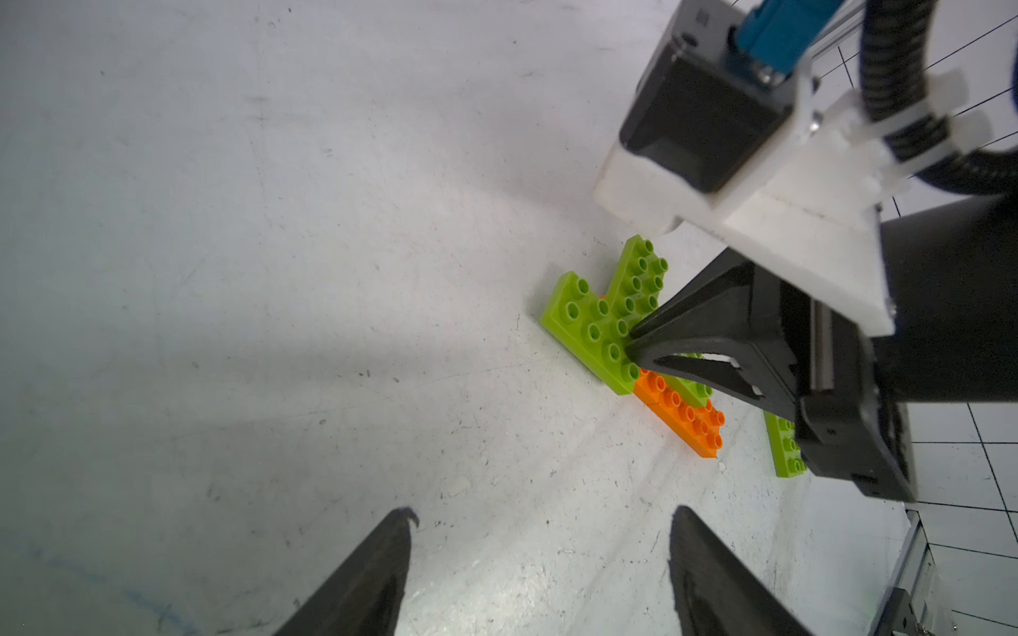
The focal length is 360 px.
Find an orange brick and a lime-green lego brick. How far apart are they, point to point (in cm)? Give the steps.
Orange brick: pixel (694, 422), depth ~ 23.0 cm
Lime-green lego brick: pixel (581, 321), depth ~ 18.1 cm
Difference in the image plane ~ 10.1 cm
Depth difference = 23.0 - 18.1 = 4.9 cm
Total distance = sqrt(difference in the image plane**2 + depth difference**2) = sqrt(10.1**2 + 4.9**2) = 11.2 cm
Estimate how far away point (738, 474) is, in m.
0.270
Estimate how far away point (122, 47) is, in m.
0.113
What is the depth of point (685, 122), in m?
0.080
